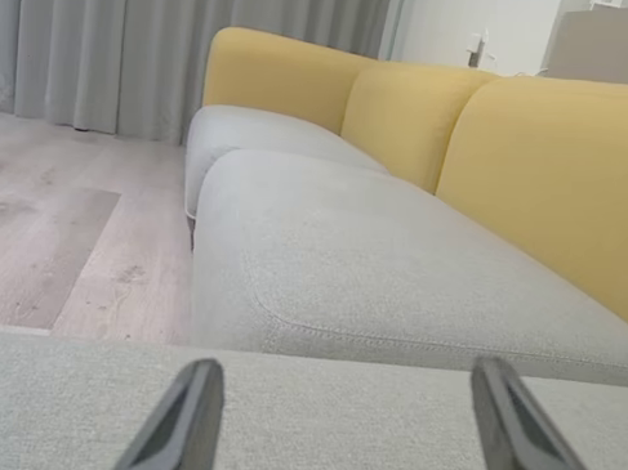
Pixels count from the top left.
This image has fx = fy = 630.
3D dist the spot at column 139, row 47 to the spot at column 263, row 173: 8.4 feet.
the spot at column 279, row 119 camera depth: 8.1 feet.
farther target (the spot at column 99, row 205, the spot at column 102, row 23): The spot at column 102, row 23.
which farther the spot at column 139, row 47 or the spot at column 146, row 251: The spot at column 139, row 47.
